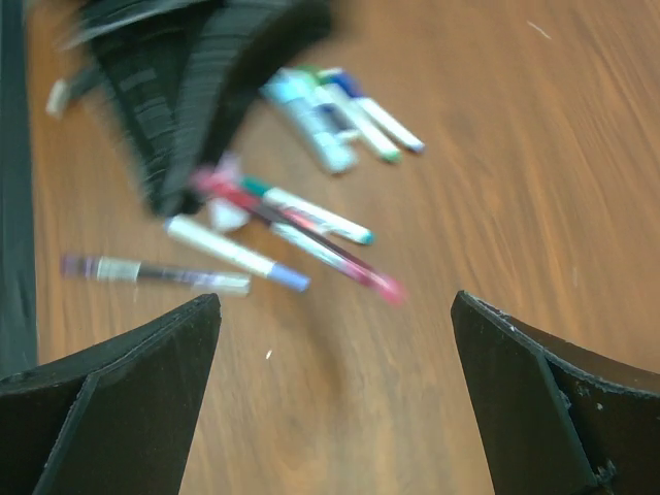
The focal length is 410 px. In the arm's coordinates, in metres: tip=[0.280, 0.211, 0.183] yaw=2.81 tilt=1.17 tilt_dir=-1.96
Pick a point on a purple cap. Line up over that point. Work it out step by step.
Purple cap: at (281, 273)
Spot straight below the gripper: (306, 341)
Error right in the picture: about -0.022 m
Error up in the picture: about 0.051 m
Picture right, in the arm's axes = (cos(yaw), sin(yaw)) = (cos(2.81), sin(2.81)) = (-0.946, 0.326)
Picture up, in the arm's axes = (-sin(yaw), cos(yaw)) = (-0.326, -0.946)
Move = error right * picture right + error up * picture up = -0.022 * (-0.946, 0.326) + 0.051 * (-0.326, -0.946) = (0.004, -0.055) m
Goal = tip + move = (0.280, 0.211) + (0.004, -0.055) = (0.284, 0.156) m
Distance to move = sqrt(0.004^2 + (-0.055)^2) = 0.055 m
Lined up before the move (within 0.02 m)? 0.055 >= 0.02, so no
